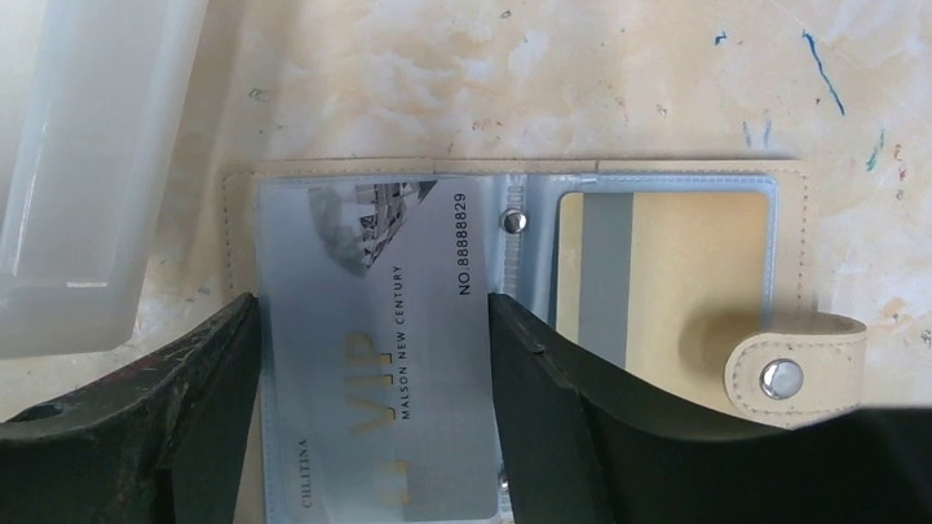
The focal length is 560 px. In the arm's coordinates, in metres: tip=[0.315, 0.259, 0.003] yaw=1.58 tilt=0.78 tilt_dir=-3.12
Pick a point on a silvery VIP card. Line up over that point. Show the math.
Silvery VIP card: at (379, 418)
Where the gripper would land: (378, 304)
Offset right in the picture ~ 0.001 m
Offset up in the picture ~ -0.028 m
Picture right, in the arm's axes = (cos(yaw), sin(yaw)) = (cos(1.58), sin(1.58)) = (-0.009, 1.000)
Picture up, in the arm's axes = (-sin(yaw), cos(yaw)) = (-1.000, -0.009)
Move = offset right * picture right + offset up * picture up = 0.001 * (-0.009, 1.000) + (-0.028) * (-1.000, -0.009) = (0.028, 0.001) m
Target = tip + move = (0.315, 0.259) + (0.028, 0.001) = (0.343, 0.260) m
Distance to move = sqrt(0.028**2 + 0.001**2) = 0.028 m
Lined up already (within 0.02 m)? 0.028 >= 0.02, so no
